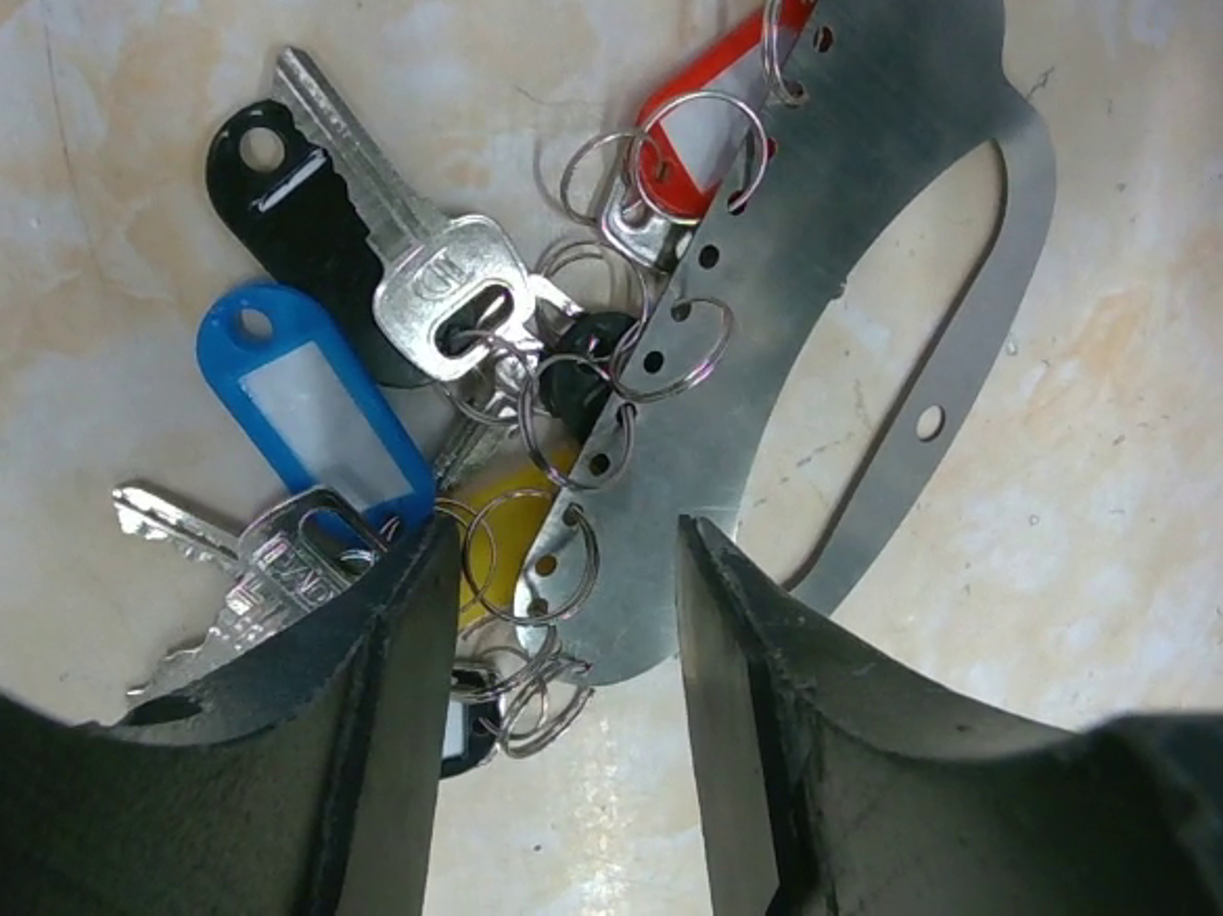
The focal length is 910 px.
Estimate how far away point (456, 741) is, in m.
0.17
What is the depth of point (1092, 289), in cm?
19.6
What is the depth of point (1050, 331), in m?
0.20
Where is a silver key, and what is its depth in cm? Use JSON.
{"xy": [450, 258], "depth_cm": 14.3}
